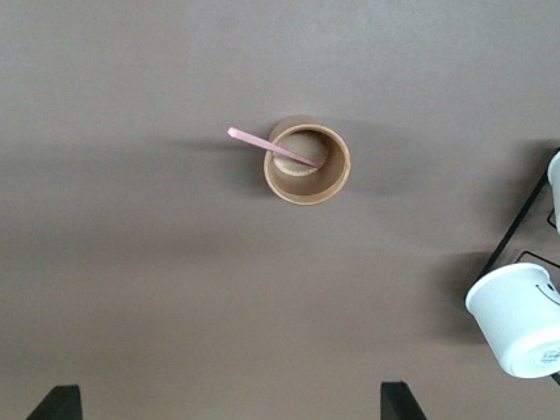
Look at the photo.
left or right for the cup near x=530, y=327 right
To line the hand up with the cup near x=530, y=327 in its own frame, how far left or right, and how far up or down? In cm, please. right by 27.0 cm, then down by 9.7 cm
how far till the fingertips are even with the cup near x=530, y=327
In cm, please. roughly 31.5 cm
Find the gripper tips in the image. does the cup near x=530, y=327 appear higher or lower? higher
